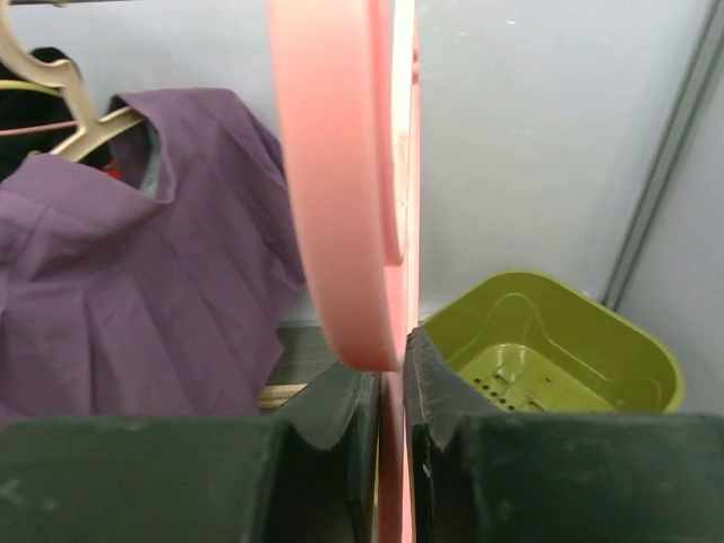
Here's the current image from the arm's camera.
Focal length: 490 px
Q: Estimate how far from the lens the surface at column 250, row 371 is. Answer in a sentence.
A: In camera coordinates, the surface at column 250, row 371 has a depth of 62.4 centimetres.
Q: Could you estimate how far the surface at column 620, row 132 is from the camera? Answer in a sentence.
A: Along the camera's viewing axis, the surface at column 620, row 132 is 63.9 centimetres out.
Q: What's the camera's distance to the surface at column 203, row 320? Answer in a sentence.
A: The surface at column 203, row 320 appears at a camera distance of 53.9 centimetres.
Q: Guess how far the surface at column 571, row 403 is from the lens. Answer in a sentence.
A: The distance between the lens and the surface at column 571, row 403 is 66.6 centimetres.
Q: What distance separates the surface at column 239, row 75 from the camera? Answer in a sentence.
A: The camera sees the surface at column 239, row 75 at a depth of 61.1 centimetres.
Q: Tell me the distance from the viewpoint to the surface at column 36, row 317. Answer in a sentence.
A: In camera coordinates, the surface at column 36, row 317 has a depth of 38.9 centimetres.
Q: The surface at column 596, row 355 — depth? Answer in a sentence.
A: The distance from the camera to the surface at column 596, row 355 comes out to 64.6 centimetres.
